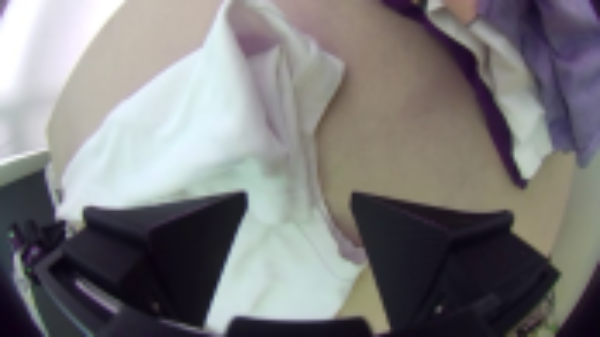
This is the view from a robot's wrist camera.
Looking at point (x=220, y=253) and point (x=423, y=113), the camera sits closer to point (x=220, y=253).
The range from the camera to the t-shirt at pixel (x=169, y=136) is 14.6cm.
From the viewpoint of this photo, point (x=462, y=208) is 15.2cm away.
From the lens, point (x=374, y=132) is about 15.5cm away.
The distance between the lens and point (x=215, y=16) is 15.7cm.
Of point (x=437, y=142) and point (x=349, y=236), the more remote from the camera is point (x=349, y=236).
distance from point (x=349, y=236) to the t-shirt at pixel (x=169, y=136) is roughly 17.3cm
